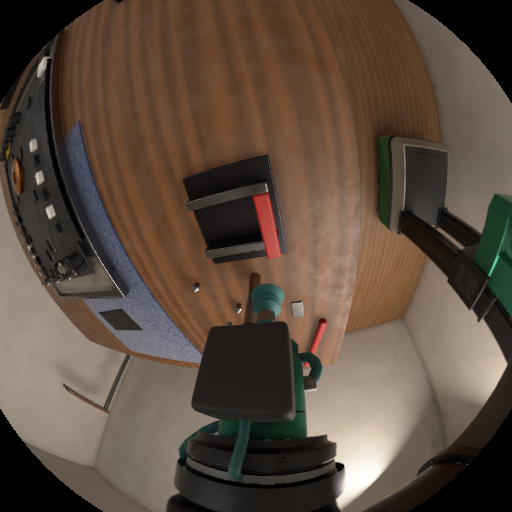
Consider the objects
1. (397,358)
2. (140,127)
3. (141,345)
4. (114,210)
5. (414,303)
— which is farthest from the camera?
(414,303)

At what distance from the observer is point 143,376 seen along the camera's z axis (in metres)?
1.661

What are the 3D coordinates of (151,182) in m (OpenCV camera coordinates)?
(-0.196, -0.138, 0.278)

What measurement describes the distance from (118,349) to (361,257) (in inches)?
72.64

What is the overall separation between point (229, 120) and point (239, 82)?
69mm

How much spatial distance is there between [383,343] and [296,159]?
6.824ft

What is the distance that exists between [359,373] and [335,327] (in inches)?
57.32

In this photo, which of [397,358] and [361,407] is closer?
[361,407]

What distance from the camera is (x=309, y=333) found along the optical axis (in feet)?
1.596

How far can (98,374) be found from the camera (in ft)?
4.153

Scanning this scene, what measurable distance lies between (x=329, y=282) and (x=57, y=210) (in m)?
0.758

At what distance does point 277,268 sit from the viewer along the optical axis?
1.190 ft

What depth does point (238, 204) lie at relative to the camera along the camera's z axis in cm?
28.9

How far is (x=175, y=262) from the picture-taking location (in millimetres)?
375

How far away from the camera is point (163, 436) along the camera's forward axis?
989 millimetres

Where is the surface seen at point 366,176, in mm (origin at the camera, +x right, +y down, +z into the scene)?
(669, -481, 870)

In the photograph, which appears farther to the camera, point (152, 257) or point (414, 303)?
point (414, 303)

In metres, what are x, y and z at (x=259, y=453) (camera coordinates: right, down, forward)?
(0.001, 0.058, 0.029)

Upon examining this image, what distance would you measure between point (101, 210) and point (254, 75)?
0.421 m

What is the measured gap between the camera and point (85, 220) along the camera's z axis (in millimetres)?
297

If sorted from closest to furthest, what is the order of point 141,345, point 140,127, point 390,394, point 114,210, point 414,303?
point 140,127 → point 114,210 → point 141,345 → point 390,394 → point 414,303

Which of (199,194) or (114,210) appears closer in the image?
(199,194)

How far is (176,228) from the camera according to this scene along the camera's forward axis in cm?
32.8
